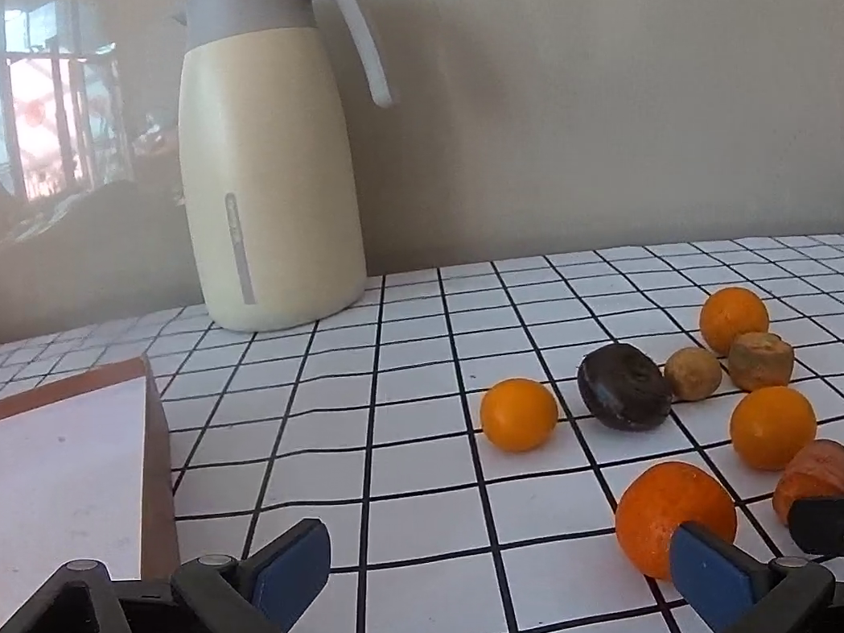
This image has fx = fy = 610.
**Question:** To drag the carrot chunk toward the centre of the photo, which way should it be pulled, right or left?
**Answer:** Left

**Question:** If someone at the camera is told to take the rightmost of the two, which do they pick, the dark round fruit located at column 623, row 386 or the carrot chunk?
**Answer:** The carrot chunk

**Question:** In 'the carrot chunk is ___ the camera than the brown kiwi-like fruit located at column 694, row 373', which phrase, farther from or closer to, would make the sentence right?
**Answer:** Closer to

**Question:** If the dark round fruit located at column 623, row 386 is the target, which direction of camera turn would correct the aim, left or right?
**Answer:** Right

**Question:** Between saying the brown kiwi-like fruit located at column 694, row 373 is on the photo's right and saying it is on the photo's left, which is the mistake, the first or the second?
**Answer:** The second

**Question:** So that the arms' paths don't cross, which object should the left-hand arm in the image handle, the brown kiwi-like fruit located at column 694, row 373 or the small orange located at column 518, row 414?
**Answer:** The small orange

